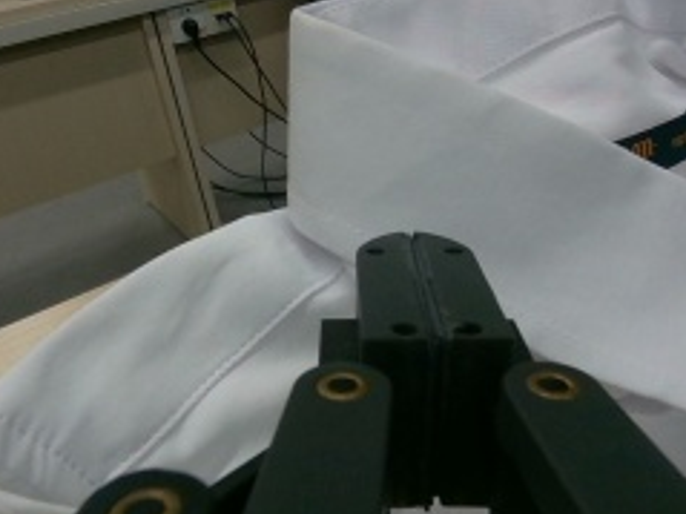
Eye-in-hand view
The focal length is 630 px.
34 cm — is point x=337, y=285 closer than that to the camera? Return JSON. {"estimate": true}
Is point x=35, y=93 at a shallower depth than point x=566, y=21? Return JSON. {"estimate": false}
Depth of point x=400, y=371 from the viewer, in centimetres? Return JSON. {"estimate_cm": 8}
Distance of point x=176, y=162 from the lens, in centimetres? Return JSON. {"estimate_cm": 167}
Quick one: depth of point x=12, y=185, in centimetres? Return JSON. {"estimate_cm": 144}
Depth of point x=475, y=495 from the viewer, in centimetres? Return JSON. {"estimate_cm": 8}
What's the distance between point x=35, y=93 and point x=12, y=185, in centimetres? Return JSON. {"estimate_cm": 22}
